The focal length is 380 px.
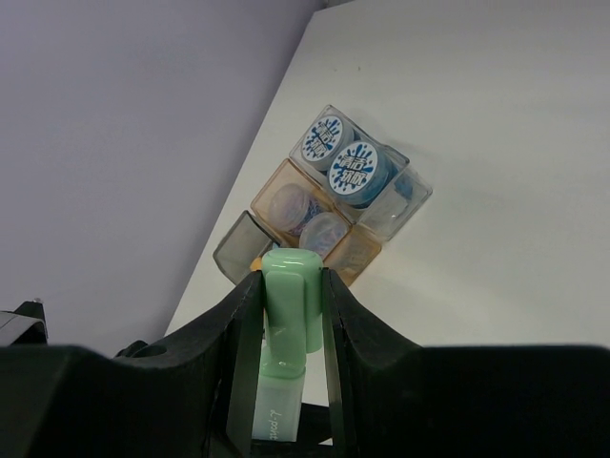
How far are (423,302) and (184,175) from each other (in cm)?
44.0

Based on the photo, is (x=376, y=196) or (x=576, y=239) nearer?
(x=576, y=239)

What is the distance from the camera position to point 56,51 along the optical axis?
0.474m

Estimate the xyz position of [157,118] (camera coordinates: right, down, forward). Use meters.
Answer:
(-0.228, -0.172, 0.571)

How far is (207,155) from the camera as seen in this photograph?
0.635 m

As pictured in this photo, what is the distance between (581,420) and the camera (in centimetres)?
2.9

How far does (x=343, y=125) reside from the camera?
40.6 cm

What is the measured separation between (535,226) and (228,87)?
0.512 m

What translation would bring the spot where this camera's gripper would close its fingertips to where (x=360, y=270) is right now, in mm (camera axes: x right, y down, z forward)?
(63, 23, 259)

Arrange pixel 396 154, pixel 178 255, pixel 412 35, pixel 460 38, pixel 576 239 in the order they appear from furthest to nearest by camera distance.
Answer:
pixel 178 255 > pixel 412 35 > pixel 460 38 > pixel 396 154 > pixel 576 239

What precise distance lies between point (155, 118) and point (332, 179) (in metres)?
0.335

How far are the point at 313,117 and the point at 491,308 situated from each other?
1.236ft

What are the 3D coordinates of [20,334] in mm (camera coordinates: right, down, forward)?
(-121, 43, 157)

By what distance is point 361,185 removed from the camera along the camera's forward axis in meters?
0.357

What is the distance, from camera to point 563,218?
300 mm

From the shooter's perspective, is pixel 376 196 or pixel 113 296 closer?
pixel 376 196

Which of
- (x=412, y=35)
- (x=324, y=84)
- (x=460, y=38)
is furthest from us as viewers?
(x=324, y=84)

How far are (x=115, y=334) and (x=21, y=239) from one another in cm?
20.5

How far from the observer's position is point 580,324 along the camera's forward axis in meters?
0.269

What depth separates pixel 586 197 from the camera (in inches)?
11.59

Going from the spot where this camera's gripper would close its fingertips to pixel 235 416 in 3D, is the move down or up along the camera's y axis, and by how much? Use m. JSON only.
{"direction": "down", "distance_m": 0.023}

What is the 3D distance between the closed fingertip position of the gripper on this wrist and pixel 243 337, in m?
0.057

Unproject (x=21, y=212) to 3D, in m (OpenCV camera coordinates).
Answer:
(-0.376, -0.026, 0.490)

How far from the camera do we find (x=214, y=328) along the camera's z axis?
8.9 cm

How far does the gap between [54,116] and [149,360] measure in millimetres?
549

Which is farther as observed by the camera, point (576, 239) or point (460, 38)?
point (460, 38)

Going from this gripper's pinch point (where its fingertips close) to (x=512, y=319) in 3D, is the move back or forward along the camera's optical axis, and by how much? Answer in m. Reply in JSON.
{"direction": "forward", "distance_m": 0.150}
